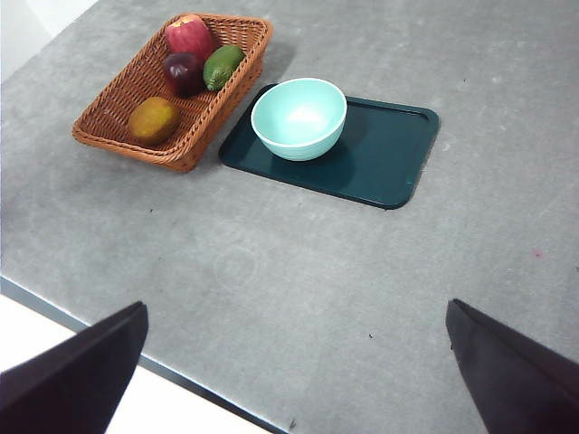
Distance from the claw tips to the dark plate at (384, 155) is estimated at 0.419 m.
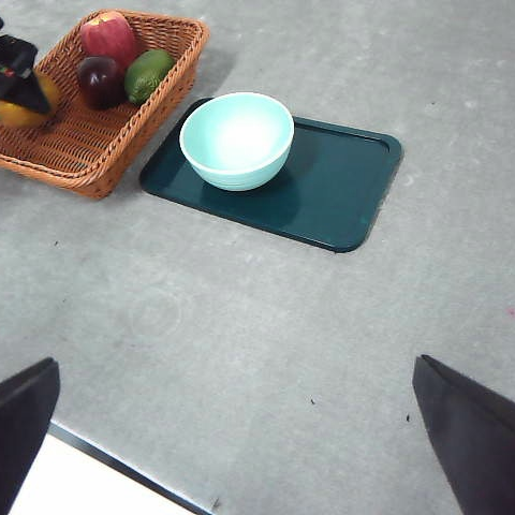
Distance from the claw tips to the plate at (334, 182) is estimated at 0.423 m.
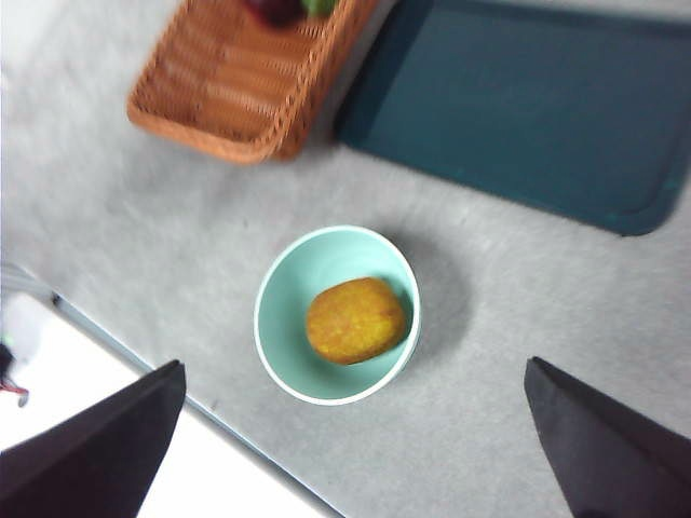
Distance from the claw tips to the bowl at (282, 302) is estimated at 0.238 m.
